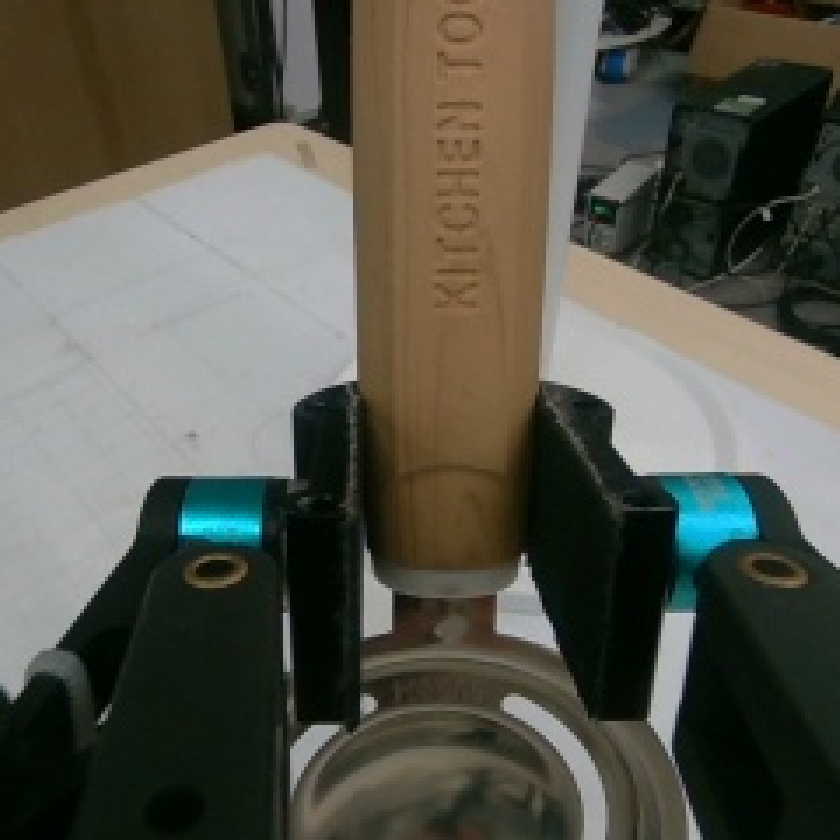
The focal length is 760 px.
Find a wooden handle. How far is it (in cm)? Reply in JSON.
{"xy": [453, 57], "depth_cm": 8.7}
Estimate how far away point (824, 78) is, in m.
1.573
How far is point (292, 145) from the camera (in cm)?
74.4
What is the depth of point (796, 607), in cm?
6.1
